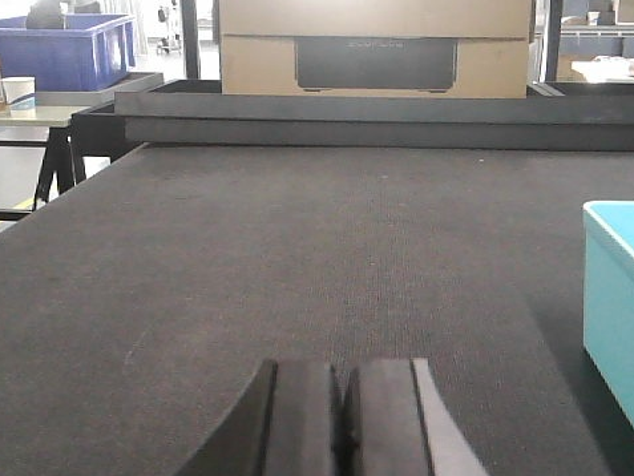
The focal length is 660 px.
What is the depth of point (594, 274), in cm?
41.3
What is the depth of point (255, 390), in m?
0.10
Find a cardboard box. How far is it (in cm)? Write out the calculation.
Position in the image: (435, 24)
Edges: (219, 20), (531, 22)
Span in the image = √((531 − 219)² + (22 − 20)²) = 312 px
Physical span ≈ 45.7 cm
Depth = focal length × physical span / span in the image = 660 × 45.7 / 312 = 96.7 cm
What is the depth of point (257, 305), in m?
0.51
